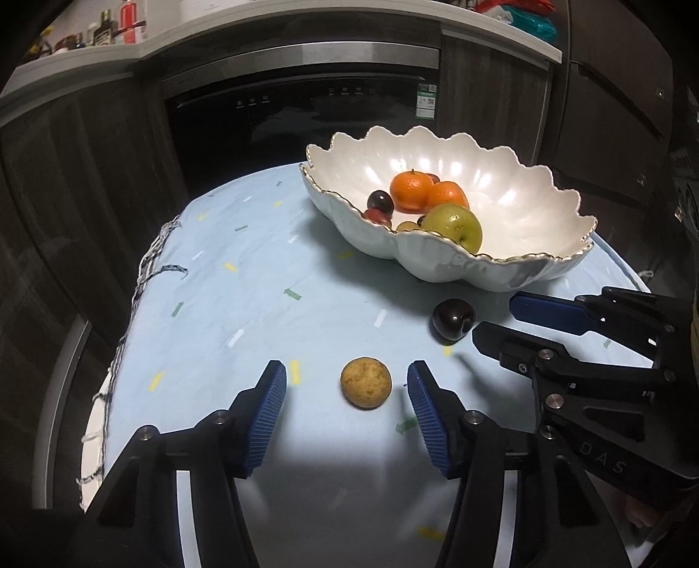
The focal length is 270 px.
Prompt: Estimate the small tan round fruit's real width, not how big it looks in the image. Use mm. Format: JSON
Response: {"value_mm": 25}

Prompt: Between the plum and the small tan round fruit, which is further from where the shot was taken? Format: JSON
Response: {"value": "plum"}

